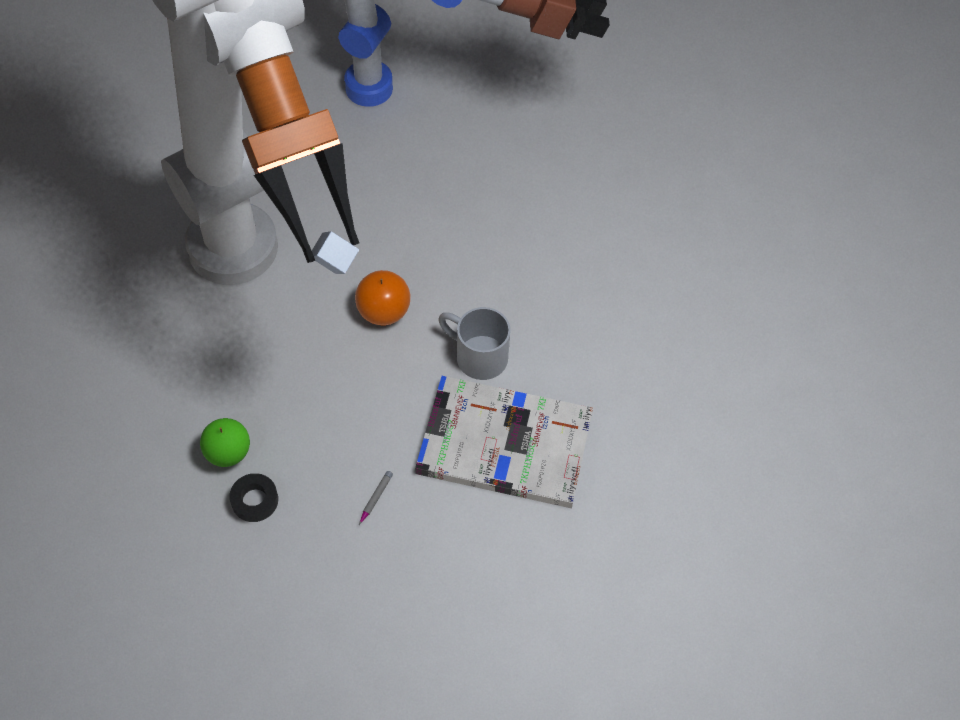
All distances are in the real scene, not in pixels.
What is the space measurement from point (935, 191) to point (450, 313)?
80.3 centimetres

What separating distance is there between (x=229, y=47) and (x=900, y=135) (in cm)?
115.3

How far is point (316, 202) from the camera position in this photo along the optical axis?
1960mm

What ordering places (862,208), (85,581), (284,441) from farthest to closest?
(862,208), (284,441), (85,581)

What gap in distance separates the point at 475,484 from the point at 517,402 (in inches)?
5.25

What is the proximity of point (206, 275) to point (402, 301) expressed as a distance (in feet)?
0.976

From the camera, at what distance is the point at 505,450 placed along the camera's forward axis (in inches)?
68.15

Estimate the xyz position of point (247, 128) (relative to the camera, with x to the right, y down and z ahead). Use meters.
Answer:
(-0.367, -0.365, 2.032)

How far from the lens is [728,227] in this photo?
76.94 inches

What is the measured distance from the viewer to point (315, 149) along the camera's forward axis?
1.451m

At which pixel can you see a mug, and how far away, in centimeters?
(480, 341), 183.5 centimeters

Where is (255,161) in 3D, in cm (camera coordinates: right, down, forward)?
(-24.9, -22.0, 142.6)

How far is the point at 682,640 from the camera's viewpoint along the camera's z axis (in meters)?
1.621

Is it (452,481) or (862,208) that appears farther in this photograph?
(862,208)

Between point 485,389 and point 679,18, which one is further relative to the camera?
point 679,18

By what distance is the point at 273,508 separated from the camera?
169.0 centimetres

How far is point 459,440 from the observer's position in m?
1.737

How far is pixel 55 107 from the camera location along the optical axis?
2.045 m
